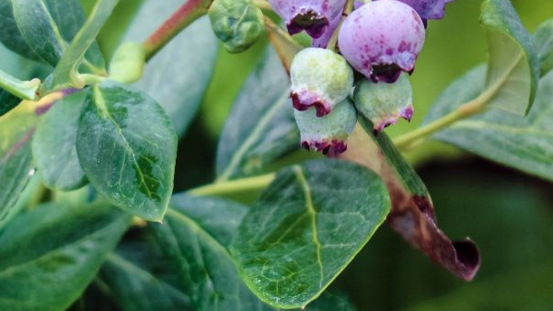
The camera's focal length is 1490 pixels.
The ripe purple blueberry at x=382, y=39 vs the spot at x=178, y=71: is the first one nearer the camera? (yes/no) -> Yes
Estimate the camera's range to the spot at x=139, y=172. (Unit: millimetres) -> 205 millimetres
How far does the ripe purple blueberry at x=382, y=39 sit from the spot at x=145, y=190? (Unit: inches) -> 1.5 inches
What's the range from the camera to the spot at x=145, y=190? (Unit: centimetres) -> 20.3 centimetres
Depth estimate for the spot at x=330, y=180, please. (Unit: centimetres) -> 22.7 centimetres
